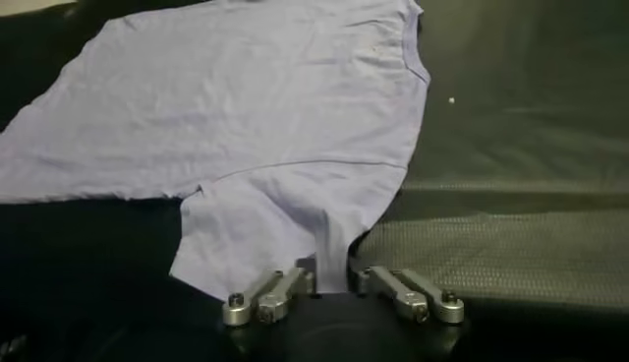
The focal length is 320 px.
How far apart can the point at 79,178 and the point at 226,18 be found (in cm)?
34.3

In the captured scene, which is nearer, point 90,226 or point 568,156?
point 568,156

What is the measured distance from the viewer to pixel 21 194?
0.37 metres

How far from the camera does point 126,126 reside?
1.332 ft

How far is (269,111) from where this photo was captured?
369 millimetres

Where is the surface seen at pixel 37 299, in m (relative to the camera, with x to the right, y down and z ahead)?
(-0.255, 0.104, 0.294)

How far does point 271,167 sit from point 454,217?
0.548 ft

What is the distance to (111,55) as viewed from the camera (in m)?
0.55

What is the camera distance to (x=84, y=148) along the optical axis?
1.299ft

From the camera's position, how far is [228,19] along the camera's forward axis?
53.2 centimetres

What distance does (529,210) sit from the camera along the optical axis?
0.799 ft

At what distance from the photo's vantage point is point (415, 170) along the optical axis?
286 mm

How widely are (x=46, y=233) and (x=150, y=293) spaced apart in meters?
0.16

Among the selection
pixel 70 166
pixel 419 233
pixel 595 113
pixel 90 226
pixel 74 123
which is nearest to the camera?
pixel 419 233

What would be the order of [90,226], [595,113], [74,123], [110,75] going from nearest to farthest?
[595,113]
[90,226]
[74,123]
[110,75]

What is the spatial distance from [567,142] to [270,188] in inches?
10.12

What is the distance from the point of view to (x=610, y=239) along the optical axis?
0.22 m

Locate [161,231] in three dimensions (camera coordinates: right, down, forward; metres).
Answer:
(-0.147, 0.043, 0.305)

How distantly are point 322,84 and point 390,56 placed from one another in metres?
0.09

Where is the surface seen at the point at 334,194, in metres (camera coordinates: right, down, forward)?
(0.016, 0.007, 0.281)

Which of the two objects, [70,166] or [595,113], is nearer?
[595,113]

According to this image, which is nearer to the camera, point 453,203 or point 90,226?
point 453,203

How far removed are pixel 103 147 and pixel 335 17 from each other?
355 mm
